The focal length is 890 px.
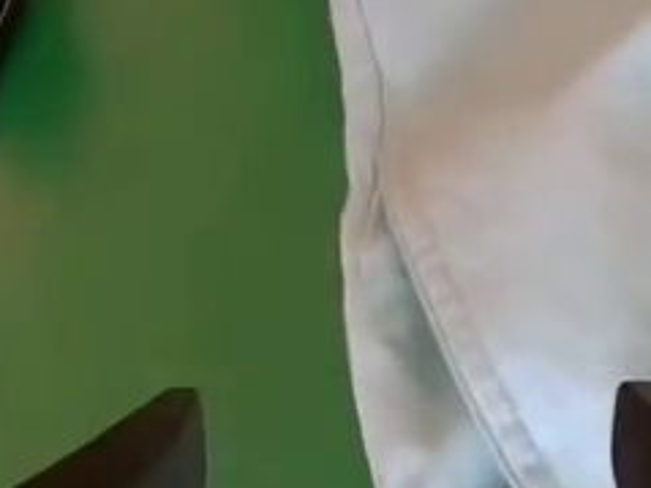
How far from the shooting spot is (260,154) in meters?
0.27

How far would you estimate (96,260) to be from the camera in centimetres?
26.6

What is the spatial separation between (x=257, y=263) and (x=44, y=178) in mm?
79

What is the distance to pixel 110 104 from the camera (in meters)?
0.29

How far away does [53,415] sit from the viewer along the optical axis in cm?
24.7

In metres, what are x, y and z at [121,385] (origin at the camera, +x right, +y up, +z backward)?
(-0.058, -0.040, -0.247)

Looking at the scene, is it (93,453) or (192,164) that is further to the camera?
(192,164)

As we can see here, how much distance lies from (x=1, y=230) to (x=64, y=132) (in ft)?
0.12

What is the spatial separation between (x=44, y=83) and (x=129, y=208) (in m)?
0.06

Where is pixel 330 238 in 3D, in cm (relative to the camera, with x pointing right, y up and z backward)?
(0.2, 0.1, -25.2)

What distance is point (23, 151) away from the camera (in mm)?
287

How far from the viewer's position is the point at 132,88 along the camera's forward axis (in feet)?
0.95

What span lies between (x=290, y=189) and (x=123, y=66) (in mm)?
77

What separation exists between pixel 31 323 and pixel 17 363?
1.3 centimetres

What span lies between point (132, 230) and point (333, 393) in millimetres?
82

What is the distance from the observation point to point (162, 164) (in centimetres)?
27.5

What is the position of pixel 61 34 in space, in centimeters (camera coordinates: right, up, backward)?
(-9.0, 7.1, -30.4)

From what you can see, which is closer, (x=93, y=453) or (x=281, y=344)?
(x=93, y=453)

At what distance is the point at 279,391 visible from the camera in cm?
23.7

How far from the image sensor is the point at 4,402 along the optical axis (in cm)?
25.2
